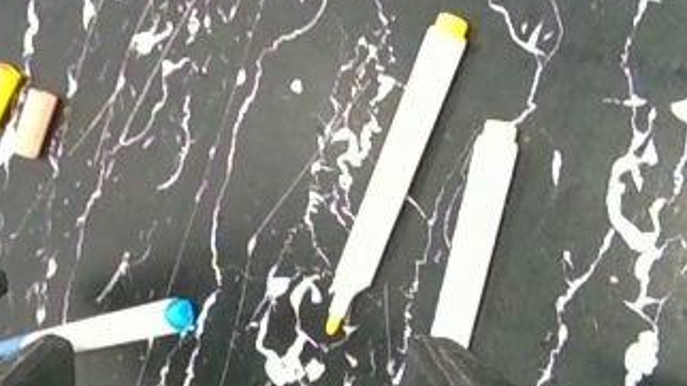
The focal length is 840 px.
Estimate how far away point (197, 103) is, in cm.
33.6
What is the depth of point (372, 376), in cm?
28.4
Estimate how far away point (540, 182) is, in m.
0.256
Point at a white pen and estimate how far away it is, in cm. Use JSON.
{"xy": [444, 43], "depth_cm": 26.7}
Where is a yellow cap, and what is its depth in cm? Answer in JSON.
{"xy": [5, 77], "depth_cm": 39.5}
